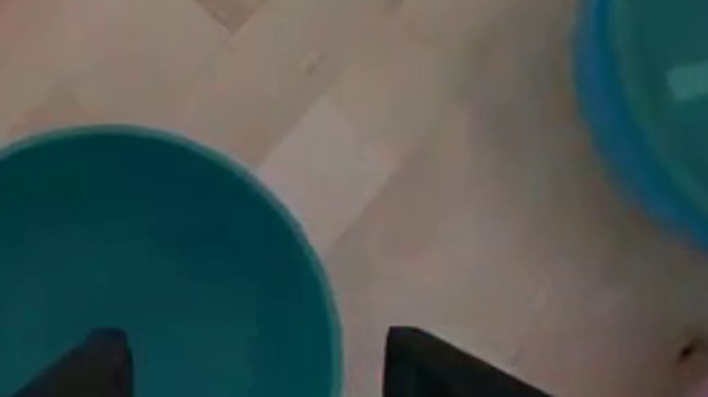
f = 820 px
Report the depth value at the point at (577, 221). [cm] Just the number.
35.5

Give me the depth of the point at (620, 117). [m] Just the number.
0.288

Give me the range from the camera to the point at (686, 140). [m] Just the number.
0.339

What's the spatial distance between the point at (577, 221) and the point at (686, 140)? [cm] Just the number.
4.9

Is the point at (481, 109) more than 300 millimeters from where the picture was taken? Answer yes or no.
yes

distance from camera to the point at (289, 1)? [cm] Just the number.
34.5

